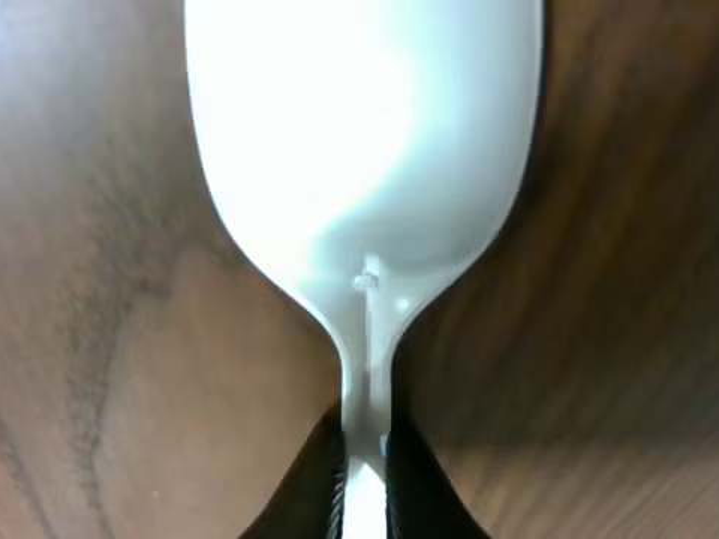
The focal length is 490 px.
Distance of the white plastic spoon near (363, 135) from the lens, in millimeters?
55
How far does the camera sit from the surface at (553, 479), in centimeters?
10.9
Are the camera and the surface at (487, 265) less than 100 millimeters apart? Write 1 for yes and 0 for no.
1
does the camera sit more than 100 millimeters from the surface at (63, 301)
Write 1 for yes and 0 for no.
0
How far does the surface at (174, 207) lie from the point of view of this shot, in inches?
2.4
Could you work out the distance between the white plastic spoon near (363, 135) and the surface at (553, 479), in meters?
0.094
